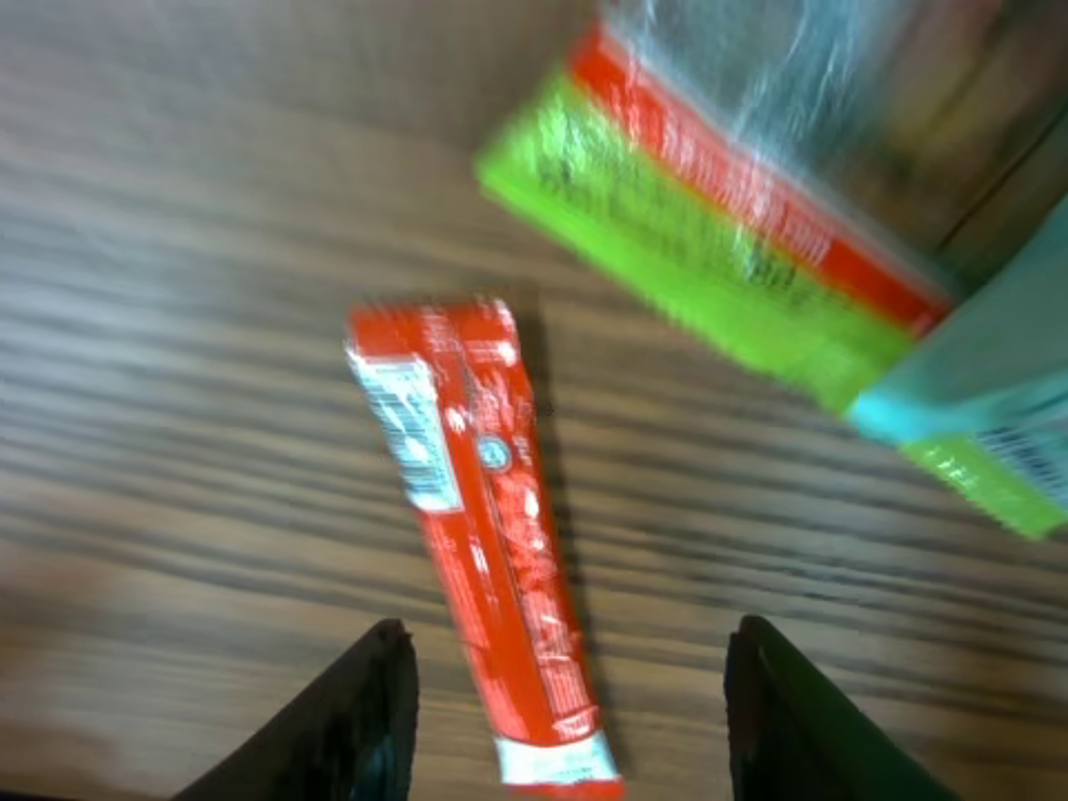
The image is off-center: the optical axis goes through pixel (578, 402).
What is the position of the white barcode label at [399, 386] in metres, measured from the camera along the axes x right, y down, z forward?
(-0.035, -0.003, 0.144)
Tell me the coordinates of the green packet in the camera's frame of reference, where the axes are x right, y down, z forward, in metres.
(0.005, -0.041, 0.124)
